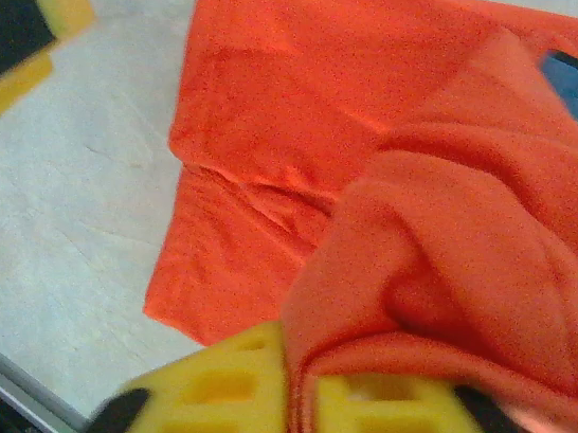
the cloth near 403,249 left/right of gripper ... right
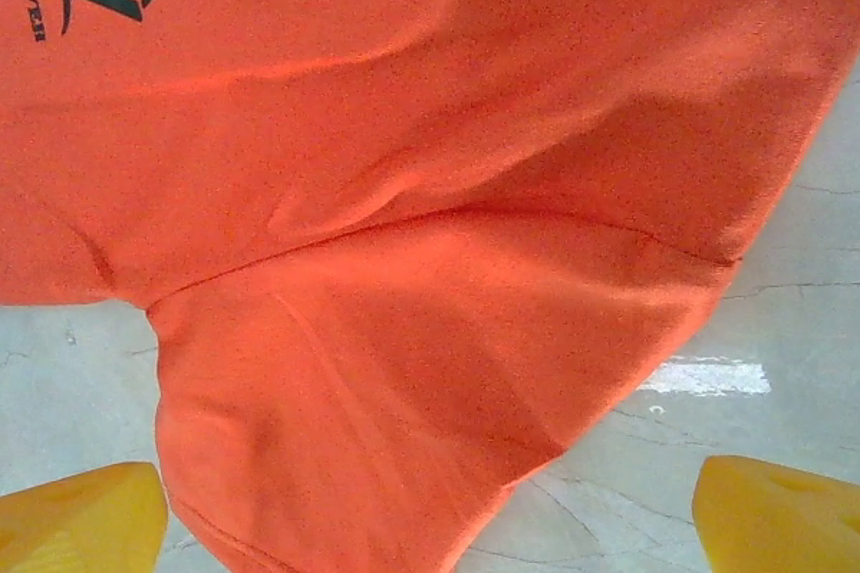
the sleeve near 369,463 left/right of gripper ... left
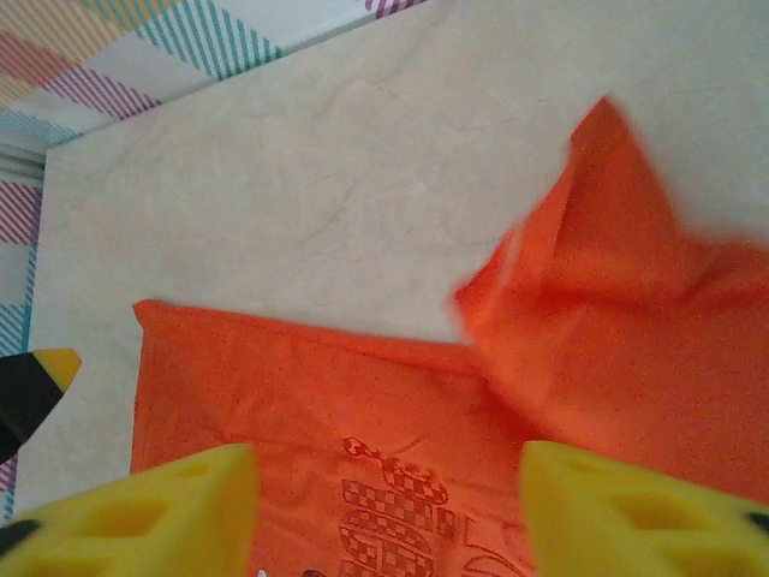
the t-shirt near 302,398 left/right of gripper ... left
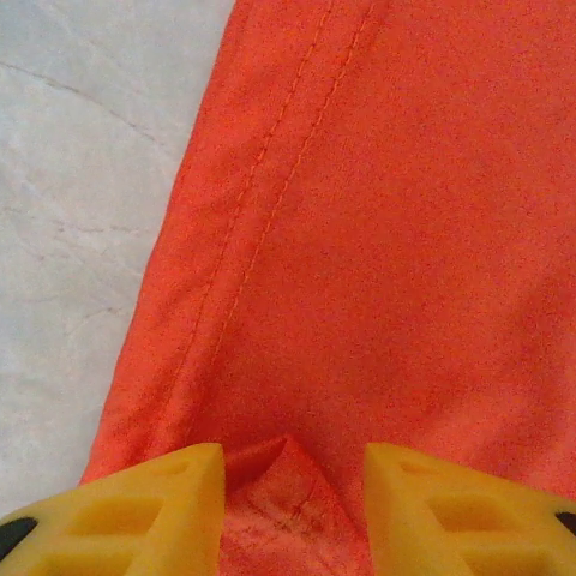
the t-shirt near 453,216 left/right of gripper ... right
